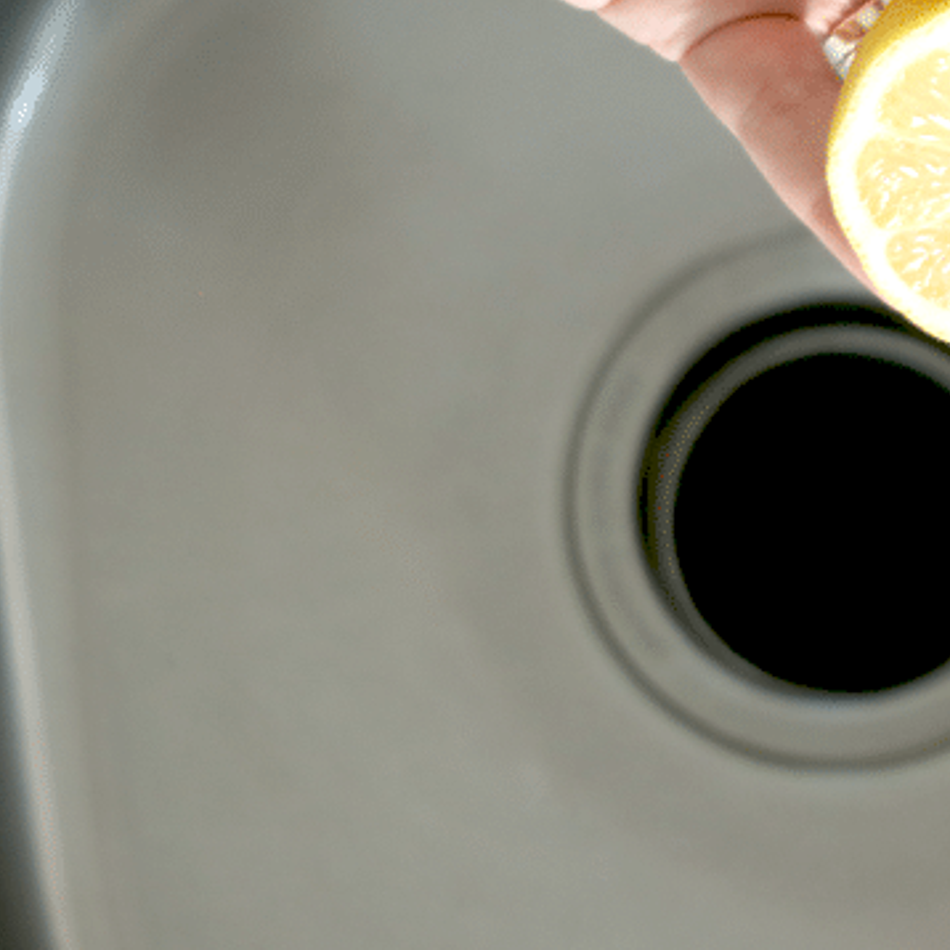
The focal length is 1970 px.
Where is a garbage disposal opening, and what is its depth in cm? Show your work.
Location: (831, 502)
Endpoints: (731, 338), (938, 667)
Apparent size = sqrt((938 - 731)^2 + (667 - 338)^2) = 389 px
Actual size: about 7.8 cm
Distance from the camera = focal length * actual size / apparent size = 1970 * 7.8 / 389 = 39.5 cm
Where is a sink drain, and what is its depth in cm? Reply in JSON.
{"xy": [831, 516], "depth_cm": 39.4}
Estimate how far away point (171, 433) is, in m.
0.404
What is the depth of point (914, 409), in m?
0.402
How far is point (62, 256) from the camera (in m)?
0.412
